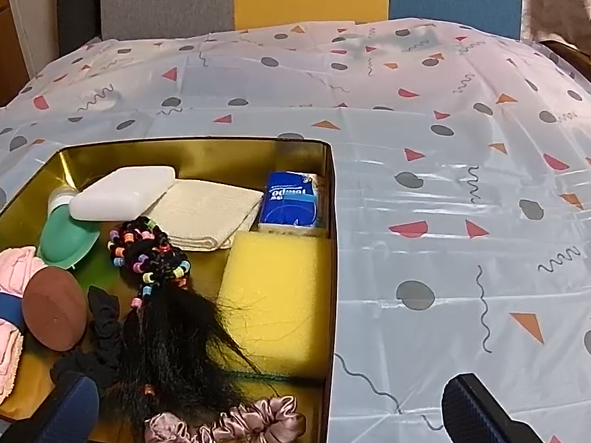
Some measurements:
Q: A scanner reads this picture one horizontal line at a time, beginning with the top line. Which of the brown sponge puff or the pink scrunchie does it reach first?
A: the brown sponge puff
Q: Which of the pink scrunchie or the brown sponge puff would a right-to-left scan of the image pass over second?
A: the brown sponge puff
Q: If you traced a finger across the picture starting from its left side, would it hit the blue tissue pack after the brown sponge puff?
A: yes
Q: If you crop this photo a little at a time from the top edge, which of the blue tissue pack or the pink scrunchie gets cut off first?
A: the blue tissue pack
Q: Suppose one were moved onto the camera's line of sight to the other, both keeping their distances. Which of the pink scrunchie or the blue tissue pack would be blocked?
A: the blue tissue pack
